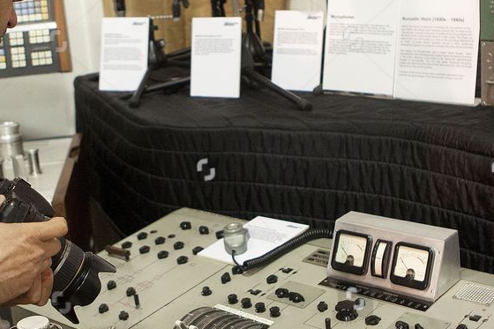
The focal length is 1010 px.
Question: How far apart, point to point, are the black cable located at (286, 247) and the camera located at (69, 255)? Measure in metres. Roughly is fine. Answer in a sentence.
Answer: A straight line from the black cable located at (286, 247) to the camera located at (69, 255) would be 0.5m long.

Question: With the gripper opened to 0.04m, will the black cable located at (286, 247) fit between the fingers? Return a boolean.
Answer: true

